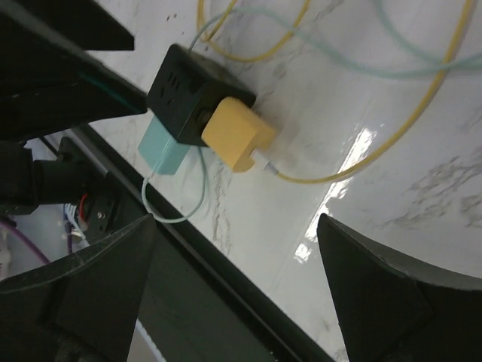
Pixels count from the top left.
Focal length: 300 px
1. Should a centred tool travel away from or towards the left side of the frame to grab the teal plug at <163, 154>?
towards
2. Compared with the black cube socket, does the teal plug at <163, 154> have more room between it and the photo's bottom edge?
no
